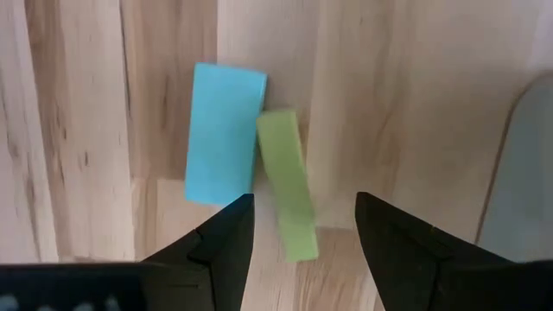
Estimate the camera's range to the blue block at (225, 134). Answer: Roughly 0.120 m
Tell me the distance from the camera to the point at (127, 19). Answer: Roughly 0.124 m
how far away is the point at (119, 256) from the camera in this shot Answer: Roughly 0.152 m
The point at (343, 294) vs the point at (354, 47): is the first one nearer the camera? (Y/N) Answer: N
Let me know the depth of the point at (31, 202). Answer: Roughly 0.146 m
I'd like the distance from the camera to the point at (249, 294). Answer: Roughly 0.154 m
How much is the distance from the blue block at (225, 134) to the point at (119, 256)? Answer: Roughly 0.097 m
